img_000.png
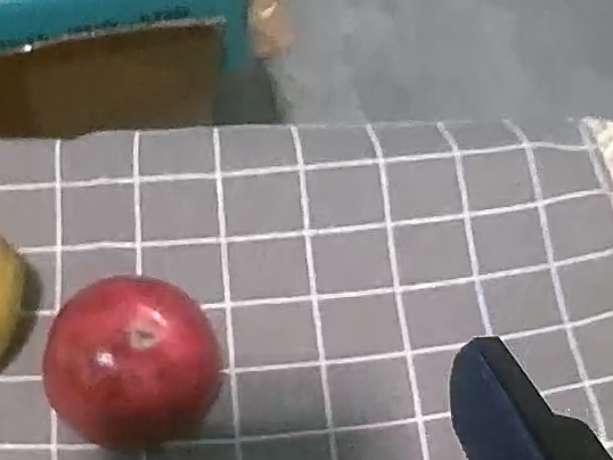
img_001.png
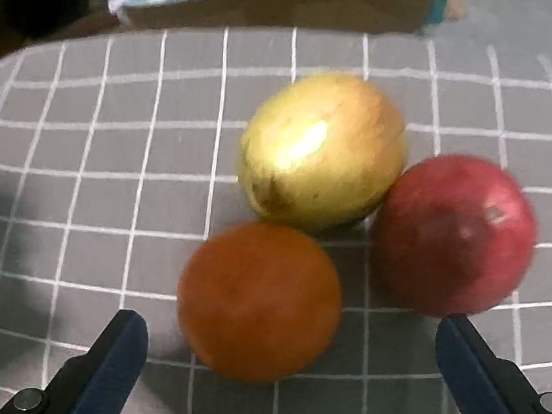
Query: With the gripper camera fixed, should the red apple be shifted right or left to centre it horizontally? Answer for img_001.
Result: Left.
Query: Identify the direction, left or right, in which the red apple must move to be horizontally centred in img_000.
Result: Right.
